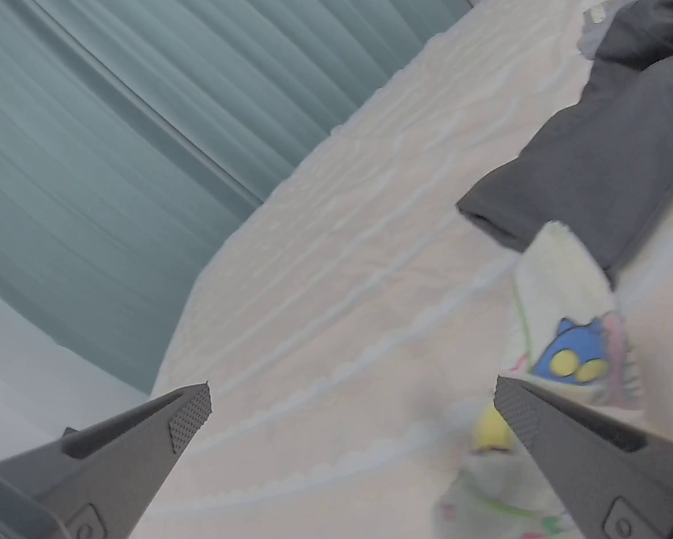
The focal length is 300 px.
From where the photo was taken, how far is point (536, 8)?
35.2cm

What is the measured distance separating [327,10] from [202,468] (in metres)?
1.354

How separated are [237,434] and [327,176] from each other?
500 millimetres

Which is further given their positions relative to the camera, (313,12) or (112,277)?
(112,277)

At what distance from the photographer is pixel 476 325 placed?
17.8 cm

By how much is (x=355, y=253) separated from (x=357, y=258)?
1.2 cm

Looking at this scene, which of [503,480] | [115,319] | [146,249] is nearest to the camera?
[503,480]

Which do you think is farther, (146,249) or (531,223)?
(146,249)

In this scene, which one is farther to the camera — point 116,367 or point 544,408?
point 116,367

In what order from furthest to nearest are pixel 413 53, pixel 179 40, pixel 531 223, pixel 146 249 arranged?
1. pixel 146 249
2. pixel 413 53
3. pixel 179 40
4. pixel 531 223

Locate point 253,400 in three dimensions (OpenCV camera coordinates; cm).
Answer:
(-9.2, 14.7, 31.7)

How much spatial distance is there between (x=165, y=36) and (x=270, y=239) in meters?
0.986

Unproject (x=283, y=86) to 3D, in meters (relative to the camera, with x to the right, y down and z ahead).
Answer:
(-0.212, -0.704, 1.025)

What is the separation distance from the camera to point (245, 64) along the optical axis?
0.958m

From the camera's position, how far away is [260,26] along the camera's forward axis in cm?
89.1

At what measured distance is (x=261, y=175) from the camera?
1198 mm

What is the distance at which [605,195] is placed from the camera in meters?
0.116

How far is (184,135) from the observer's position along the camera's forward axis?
1063mm

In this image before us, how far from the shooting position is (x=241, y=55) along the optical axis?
0.938 metres

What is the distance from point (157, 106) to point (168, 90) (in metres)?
0.078

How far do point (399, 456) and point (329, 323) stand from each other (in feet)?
0.503

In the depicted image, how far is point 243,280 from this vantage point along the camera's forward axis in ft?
2.013

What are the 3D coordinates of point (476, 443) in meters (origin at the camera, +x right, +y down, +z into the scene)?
(0.072, 0.093, 0.137)
